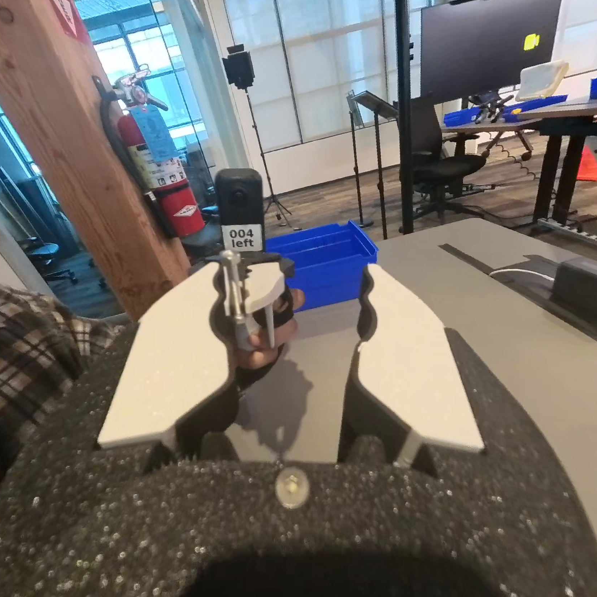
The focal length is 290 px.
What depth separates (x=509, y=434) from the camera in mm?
64

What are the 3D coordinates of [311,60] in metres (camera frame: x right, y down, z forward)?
(0.189, -3.648, 4.280)

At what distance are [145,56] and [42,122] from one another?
4653 mm

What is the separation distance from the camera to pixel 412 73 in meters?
4.427

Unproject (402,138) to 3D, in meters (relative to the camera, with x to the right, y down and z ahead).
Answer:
(0.449, -0.698, 1.231)

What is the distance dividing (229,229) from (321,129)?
5.297 meters

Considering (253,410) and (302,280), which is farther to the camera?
(302,280)

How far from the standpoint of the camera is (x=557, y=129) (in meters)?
1.659

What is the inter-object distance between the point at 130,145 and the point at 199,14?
4.099 meters

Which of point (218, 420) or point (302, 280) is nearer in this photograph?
point (218, 420)

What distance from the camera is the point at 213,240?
7.872 feet

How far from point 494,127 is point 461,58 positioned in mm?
2179

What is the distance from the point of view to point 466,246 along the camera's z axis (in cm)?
69.3

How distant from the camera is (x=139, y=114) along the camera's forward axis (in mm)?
629

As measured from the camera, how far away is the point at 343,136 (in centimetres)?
482.0

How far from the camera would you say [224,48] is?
13.049ft

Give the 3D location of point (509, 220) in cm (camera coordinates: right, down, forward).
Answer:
(176.0, -65.7, 241.7)

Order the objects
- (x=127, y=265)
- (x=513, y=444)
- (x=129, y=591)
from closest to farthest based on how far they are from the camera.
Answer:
(x=129, y=591) < (x=513, y=444) < (x=127, y=265)

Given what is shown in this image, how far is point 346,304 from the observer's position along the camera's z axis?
589 mm

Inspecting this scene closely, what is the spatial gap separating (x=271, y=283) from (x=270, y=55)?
5.378 m

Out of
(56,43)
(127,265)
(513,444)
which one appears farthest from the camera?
(127,265)

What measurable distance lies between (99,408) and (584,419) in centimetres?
44.9

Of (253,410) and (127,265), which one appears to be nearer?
(253,410)
